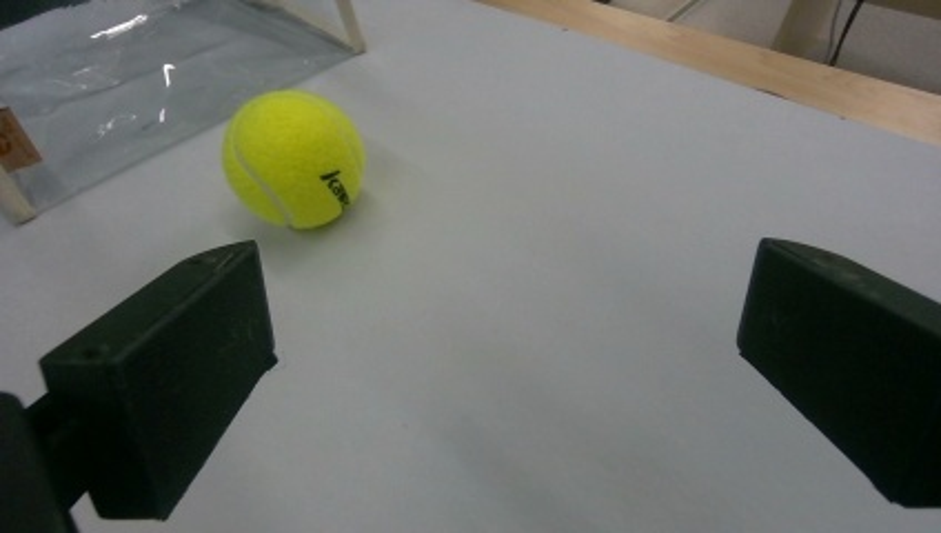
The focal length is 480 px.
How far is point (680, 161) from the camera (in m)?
0.281
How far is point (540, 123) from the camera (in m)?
0.310
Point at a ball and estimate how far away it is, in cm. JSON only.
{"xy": [294, 158], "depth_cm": 21.1}
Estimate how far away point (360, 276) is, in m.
0.237
